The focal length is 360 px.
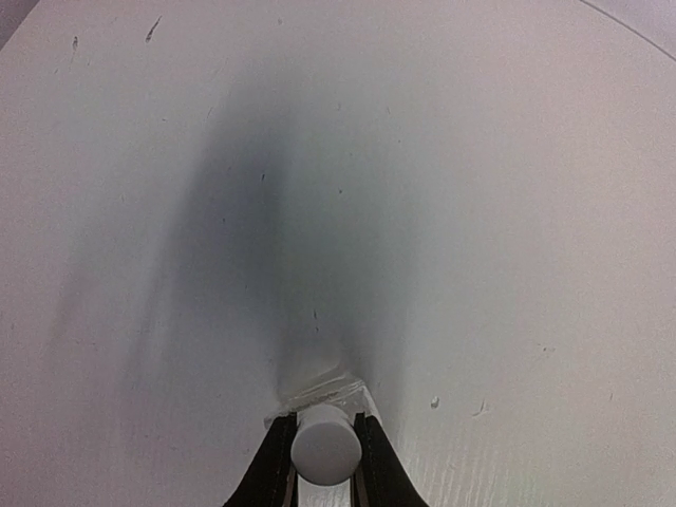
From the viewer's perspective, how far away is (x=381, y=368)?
143 millimetres

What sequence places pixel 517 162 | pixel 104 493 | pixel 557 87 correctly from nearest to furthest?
1. pixel 104 493
2. pixel 517 162
3. pixel 557 87

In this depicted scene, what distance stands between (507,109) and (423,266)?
12.1 centimetres

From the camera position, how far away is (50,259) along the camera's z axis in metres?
0.14

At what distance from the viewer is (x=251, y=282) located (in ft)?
0.49

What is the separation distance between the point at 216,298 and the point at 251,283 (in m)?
0.02

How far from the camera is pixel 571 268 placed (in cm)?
16.4

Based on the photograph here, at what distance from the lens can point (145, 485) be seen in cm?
11.8

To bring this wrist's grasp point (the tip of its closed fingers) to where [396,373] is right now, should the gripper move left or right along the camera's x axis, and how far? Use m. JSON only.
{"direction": "right", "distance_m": 0.028}

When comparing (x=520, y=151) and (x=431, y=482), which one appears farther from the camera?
(x=520, y=151)

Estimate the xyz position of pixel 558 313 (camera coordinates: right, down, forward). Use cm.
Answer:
(11.7, 3.4, 15.6)

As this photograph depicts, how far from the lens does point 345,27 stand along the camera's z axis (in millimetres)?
202

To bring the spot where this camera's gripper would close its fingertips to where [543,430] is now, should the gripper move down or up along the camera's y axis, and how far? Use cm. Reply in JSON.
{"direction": "down", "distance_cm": 3.7}

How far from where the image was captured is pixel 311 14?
20.4 cm

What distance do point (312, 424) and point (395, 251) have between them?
0.10m

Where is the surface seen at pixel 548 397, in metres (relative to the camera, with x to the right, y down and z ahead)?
(0.107, 0.074, 0.143)

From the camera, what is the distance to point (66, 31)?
19.2 centimetres

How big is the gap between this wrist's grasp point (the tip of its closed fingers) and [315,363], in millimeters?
48

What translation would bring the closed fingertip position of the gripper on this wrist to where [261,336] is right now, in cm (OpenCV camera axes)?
(-2.8, -1.5, 4.9)

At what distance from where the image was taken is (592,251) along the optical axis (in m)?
0.17

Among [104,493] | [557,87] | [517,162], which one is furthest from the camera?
[557,87]

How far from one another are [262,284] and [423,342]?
7.3 cm

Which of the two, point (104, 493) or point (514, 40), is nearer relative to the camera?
point (104, 493)

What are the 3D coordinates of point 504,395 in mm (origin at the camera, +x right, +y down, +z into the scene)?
(80, 68, 142)

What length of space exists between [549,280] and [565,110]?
0.424ft

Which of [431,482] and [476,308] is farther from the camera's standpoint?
[476,308]
